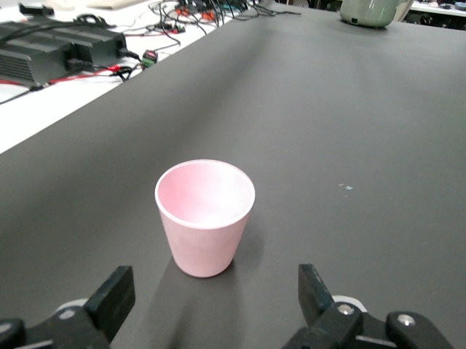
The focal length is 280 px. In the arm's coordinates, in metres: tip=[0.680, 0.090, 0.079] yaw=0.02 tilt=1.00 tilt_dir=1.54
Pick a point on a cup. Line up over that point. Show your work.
Cup: at (204, 196)
Going straight down, the gripper lands at: (215, 337)
Error right in the image ≈ -0.015 m
Error up in the image ≈ 0.098 m
Image right, in the arm's axes = (cos(yaw), sin(yaw)) = (cos(0.02), sin(0.02)) = (1.000, 0.020)
Image up, in the arm's axes = (-sin(yaw), cos(yaw)) = (-0.020, 1.000)
Move = error right · image right + error up · image up = -0.015 · (1.000, 0.020) + 0.098 · (-0.020, 1.000) = (-0.017, 0.098) m
New position = tip + move = (0.680, 0.090) + (-0.017, 0.098) = (0.663, 0.188) m
Distance to move = √((-0.017)² + 0.098²) = 0.099 m
Lined up before the move (within 0.02 m)? 0.099 ≥ 0.02, so no
